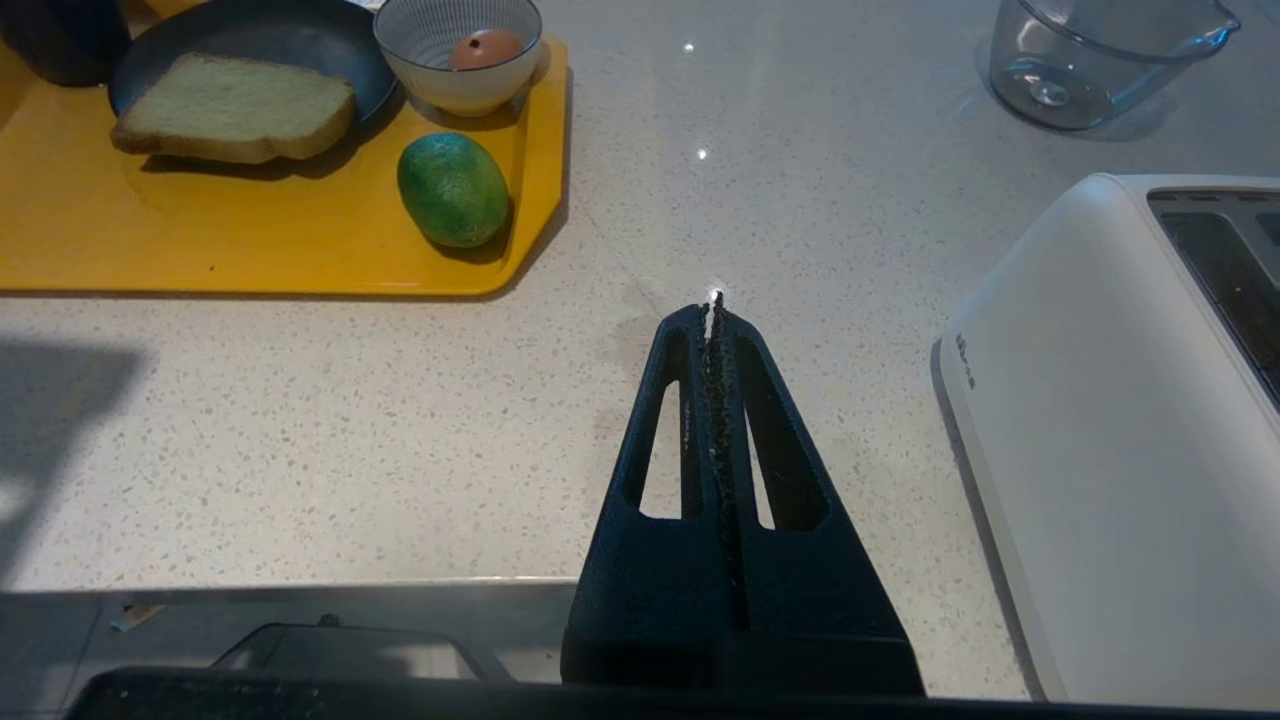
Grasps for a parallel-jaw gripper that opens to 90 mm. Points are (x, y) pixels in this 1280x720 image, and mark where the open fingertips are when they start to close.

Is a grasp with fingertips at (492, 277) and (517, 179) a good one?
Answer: No

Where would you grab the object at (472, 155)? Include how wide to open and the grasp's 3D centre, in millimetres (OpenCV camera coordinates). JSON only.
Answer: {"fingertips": [[386, 212], [522, 189]], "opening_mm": 83, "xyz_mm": [-116, -101, 394]}

